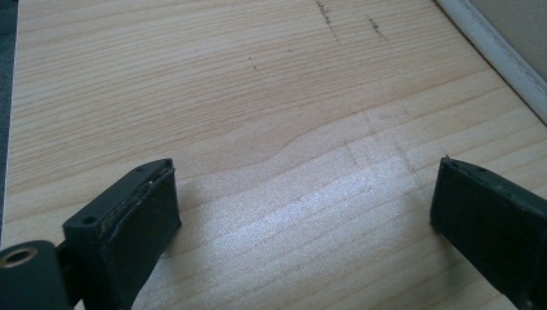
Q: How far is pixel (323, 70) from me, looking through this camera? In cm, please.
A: Approx. 12.9 centimeters
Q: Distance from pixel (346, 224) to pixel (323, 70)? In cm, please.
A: Approx. 7.0 centimeters
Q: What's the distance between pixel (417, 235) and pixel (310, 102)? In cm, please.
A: Approx. 6.6 centimeters
